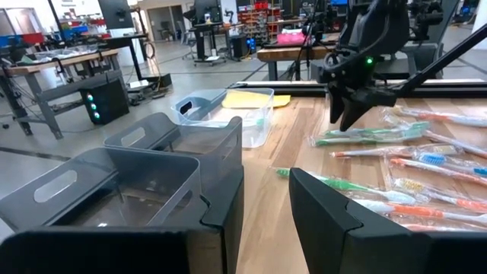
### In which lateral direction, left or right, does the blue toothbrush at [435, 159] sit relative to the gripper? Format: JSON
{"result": "right"}

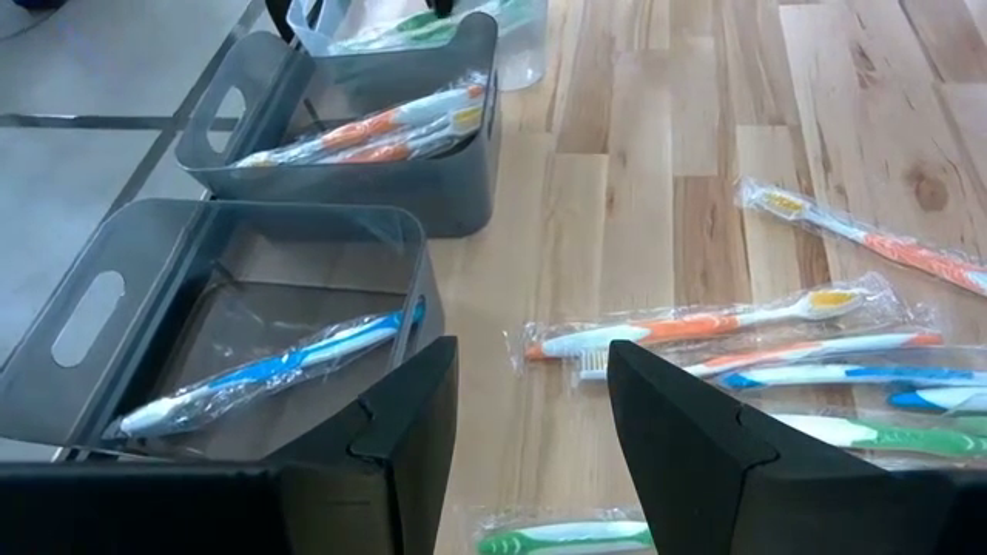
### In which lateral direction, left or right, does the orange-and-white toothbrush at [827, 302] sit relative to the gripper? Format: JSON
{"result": "right"}

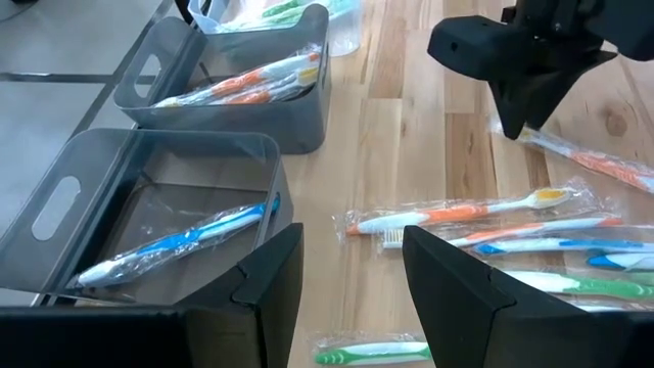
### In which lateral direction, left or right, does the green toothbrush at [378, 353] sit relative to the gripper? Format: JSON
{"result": "right"}

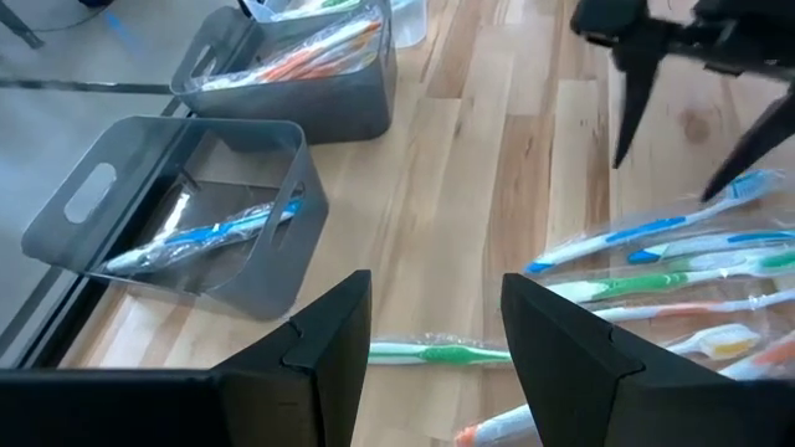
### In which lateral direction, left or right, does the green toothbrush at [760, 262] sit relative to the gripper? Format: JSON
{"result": "right"}

